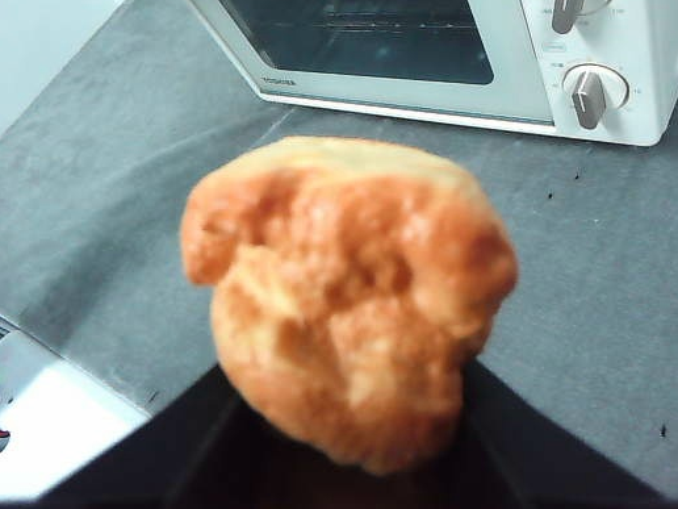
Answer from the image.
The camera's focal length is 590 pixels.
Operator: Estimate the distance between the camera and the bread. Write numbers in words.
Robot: eight centimetres
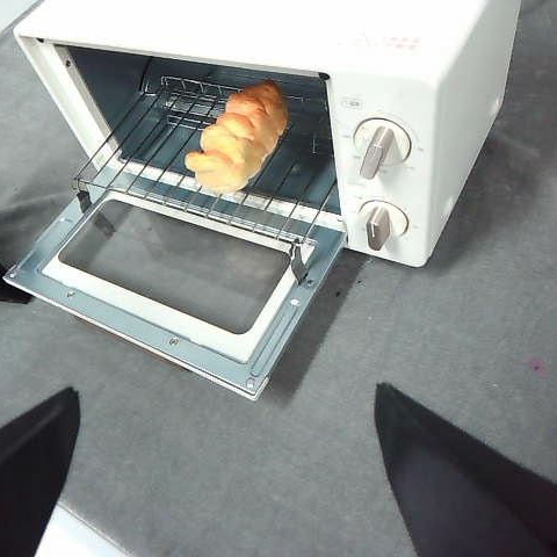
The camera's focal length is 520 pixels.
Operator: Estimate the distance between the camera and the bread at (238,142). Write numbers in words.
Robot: forty-two centimetres
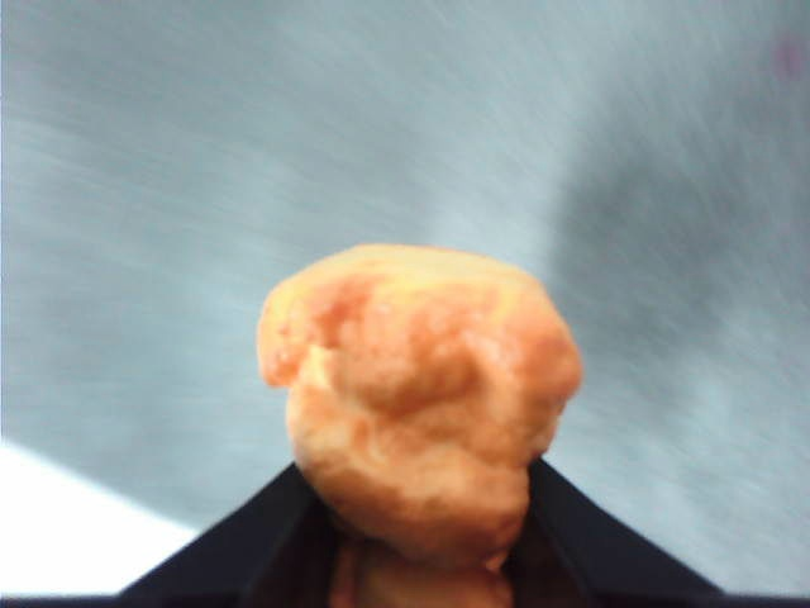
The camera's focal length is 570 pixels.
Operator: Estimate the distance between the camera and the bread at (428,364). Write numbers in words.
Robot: eight centimetres
